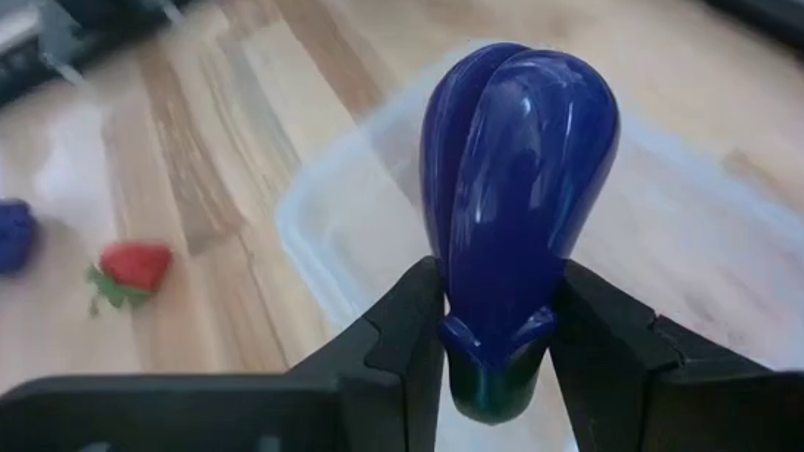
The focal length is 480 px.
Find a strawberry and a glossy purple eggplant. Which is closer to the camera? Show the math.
Strawberry: pixel (128, 275), depth: about 27.0 cm
Glossy purple eggplant: pixel (523, 115), depth: about 8.0 cm
Depths: 8.0 < 27.0
Closer: glossy purple eggplant
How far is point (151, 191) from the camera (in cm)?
33.4
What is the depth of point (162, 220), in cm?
31.7
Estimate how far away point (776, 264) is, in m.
0.213
